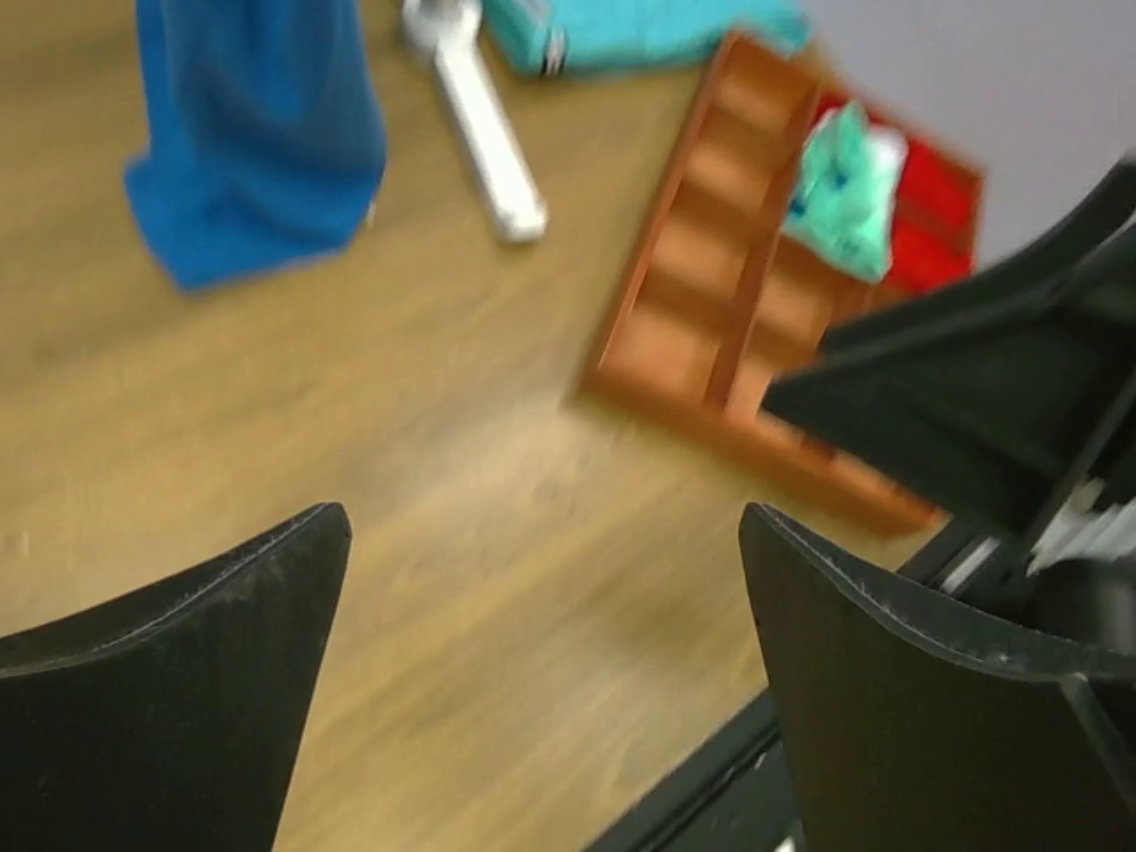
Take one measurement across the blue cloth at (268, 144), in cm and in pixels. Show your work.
Actual span ≈ 14.5 cm
Edges: (151, 144), (384, 144)
Apparent span = 384 − 151 = 233 px
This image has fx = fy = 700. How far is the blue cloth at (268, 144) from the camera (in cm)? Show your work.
Distance = focal length × actual span / apparent span = 700 × 14.5 / 233 = 43.6 cm
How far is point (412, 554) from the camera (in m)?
0.42
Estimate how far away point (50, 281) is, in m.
0.41
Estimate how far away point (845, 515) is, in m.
0.51
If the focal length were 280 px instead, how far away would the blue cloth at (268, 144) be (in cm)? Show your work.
Distance = focal length × actual span / apparent span = 280 × 14.5 / 233 = 17.4 cm
